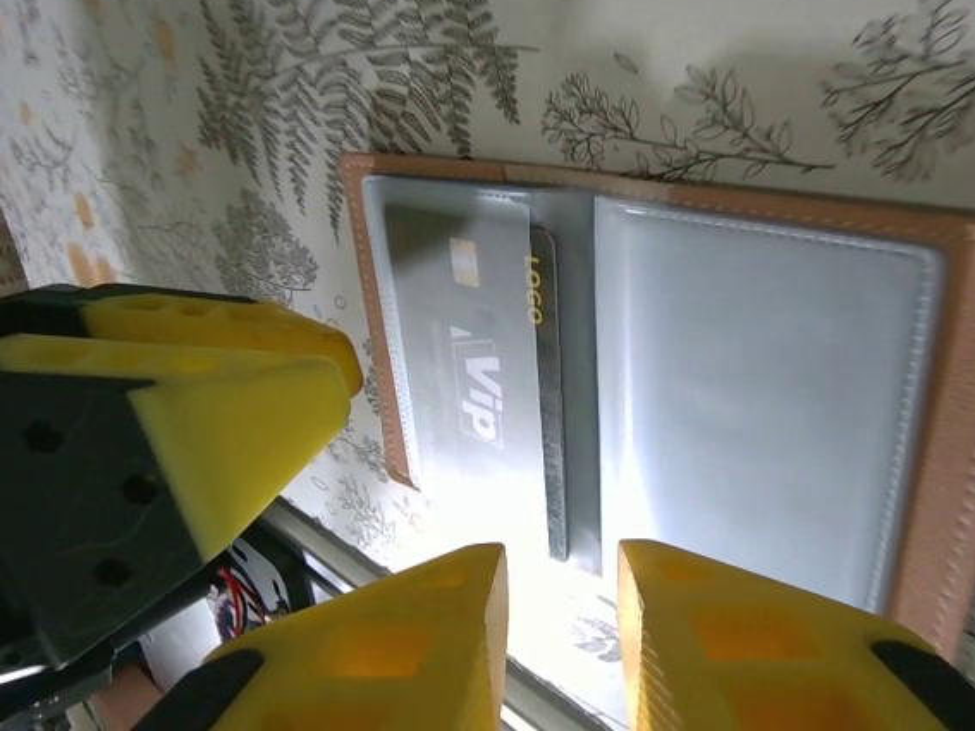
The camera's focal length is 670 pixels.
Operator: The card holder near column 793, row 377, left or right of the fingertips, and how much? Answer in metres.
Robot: 0.040 meters to the right, roughly.
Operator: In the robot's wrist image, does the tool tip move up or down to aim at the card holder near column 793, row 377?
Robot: Move up in the image.
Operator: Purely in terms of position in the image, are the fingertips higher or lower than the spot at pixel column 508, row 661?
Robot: In the image, the fingertips appear higher than the spot at pixel column 508, row 661.
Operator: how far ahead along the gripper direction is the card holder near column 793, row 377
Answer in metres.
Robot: Still 0.029 meters.
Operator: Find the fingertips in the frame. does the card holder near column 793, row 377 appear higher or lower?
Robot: In the frame, the card holder near column 793, row 377 appears higher than the fingertips.
